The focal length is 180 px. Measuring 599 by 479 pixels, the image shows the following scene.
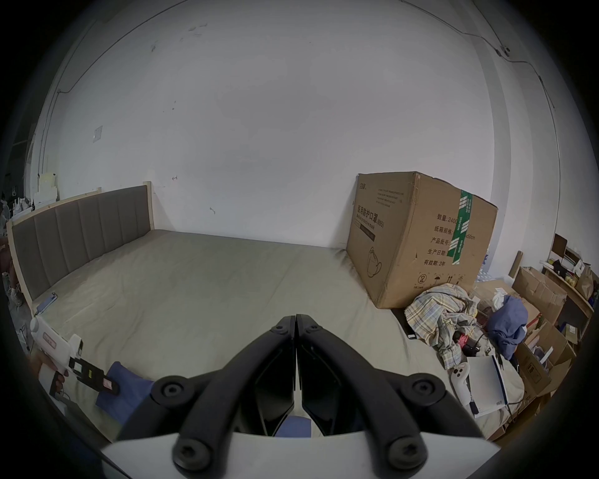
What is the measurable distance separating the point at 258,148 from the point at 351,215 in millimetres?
722

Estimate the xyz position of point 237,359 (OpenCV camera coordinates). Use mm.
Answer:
(-26, 50, 60)

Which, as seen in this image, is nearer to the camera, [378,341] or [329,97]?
[378,341]

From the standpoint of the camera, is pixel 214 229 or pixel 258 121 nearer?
pixel 258 121

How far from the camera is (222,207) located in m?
1.094

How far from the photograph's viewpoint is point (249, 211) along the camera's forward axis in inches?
43.32

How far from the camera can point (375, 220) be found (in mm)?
730

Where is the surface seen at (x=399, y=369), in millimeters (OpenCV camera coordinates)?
(260, 338, 334)

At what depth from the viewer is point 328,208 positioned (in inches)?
42.86

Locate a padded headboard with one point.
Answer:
[80,233]

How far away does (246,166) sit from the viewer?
1007 millimetres

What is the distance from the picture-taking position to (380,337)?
44.9 cm

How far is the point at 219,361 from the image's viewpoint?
0.328m

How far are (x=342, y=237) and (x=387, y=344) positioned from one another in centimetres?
79.9

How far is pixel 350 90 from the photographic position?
0.820 m

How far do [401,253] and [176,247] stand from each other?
3.639 feet

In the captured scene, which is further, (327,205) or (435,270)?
(327,205)

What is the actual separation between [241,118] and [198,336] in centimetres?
114.5
